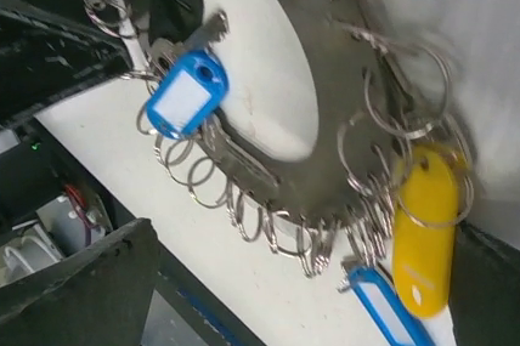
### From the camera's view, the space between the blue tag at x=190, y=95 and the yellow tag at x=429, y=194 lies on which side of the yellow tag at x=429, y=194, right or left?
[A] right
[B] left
B

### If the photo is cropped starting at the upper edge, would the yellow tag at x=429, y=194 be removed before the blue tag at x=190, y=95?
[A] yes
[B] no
B

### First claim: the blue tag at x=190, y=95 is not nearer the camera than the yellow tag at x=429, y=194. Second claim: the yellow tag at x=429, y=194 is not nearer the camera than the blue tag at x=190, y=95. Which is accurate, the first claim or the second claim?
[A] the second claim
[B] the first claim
B

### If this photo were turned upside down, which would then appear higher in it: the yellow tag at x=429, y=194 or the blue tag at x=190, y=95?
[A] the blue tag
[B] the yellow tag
B

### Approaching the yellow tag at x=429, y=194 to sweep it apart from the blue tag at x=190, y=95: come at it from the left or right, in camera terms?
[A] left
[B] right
A

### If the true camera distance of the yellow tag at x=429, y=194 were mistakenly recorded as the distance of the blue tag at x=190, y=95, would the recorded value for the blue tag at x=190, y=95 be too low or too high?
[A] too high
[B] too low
B

